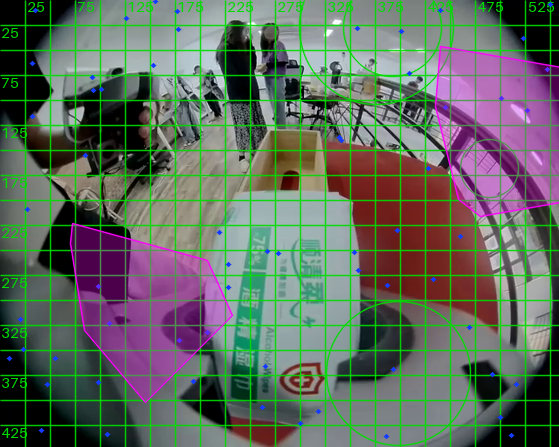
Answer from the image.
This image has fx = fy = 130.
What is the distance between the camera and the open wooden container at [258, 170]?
226 mm
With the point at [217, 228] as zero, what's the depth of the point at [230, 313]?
-1079 mm
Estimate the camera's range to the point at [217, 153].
1859 mm
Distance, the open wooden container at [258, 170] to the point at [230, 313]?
216 mm
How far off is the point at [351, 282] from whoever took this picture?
65 mm
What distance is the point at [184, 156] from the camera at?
1943 mm
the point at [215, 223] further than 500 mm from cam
Yep
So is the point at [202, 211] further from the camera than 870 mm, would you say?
Yep
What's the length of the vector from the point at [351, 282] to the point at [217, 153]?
2347 mm
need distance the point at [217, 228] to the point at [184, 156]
1857 mm
